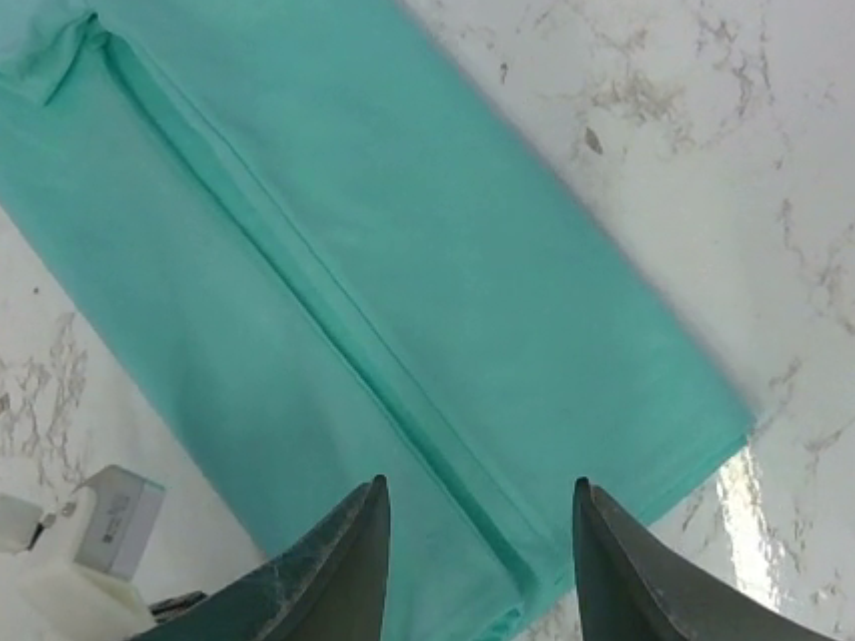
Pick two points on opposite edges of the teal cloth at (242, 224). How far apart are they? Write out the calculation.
Actual span ≈ 22.7 cm
Edges: (104, 338), (445, 58)
Apparent span = √((445 − 104)² + (338 − 58)²) = 441 px
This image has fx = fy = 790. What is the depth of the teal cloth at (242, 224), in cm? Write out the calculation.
Distance from the camera = focal length × actual span / apparent span = 790 × 22.7 / 441 = 40.7 cm
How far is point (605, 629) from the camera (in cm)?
11.0
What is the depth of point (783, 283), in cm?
34.5
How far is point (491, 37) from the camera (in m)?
0.371
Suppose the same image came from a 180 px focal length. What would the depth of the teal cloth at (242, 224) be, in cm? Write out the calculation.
Distance from the camera = focal length × actual span / apparent span = 180 × 22.7 / 441 = 9.3 cm
